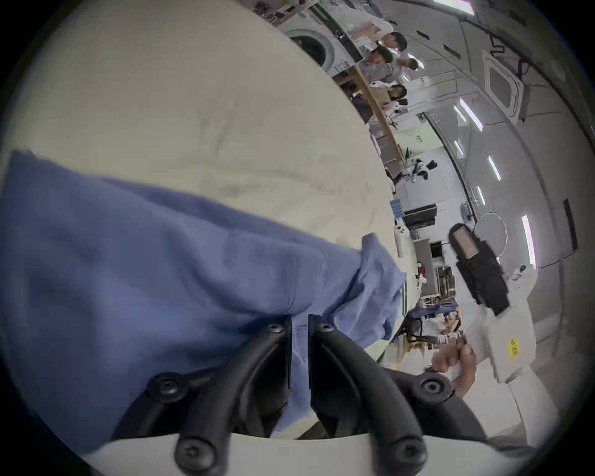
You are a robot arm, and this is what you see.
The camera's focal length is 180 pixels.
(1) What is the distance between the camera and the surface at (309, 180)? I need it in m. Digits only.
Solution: 0.195
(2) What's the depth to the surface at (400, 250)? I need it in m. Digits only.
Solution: 0.590
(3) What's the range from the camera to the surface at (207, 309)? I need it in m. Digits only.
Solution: 0.082
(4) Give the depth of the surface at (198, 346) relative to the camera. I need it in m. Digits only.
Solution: 0.077
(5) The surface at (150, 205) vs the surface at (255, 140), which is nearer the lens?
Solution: surface at (150, 205)
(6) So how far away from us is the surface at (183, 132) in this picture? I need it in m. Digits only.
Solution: 0.088
